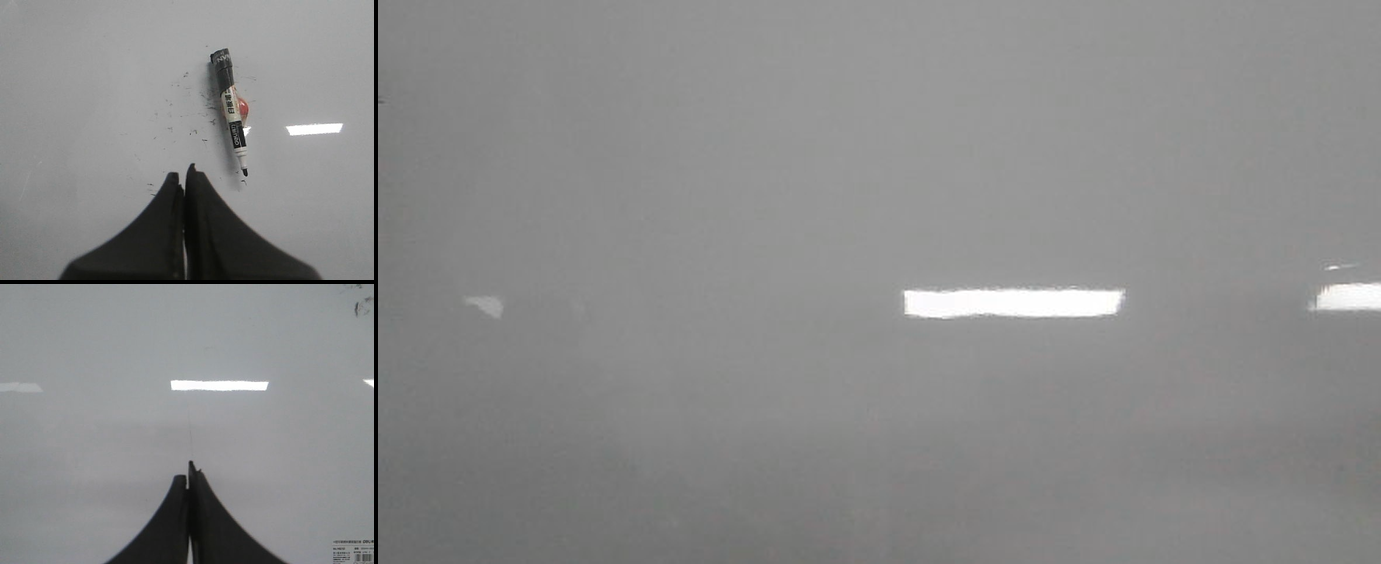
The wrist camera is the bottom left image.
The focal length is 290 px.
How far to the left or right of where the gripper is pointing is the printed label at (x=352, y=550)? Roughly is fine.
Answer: 0.17 metres right
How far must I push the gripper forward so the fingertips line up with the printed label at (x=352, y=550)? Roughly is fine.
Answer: 0.13 metres
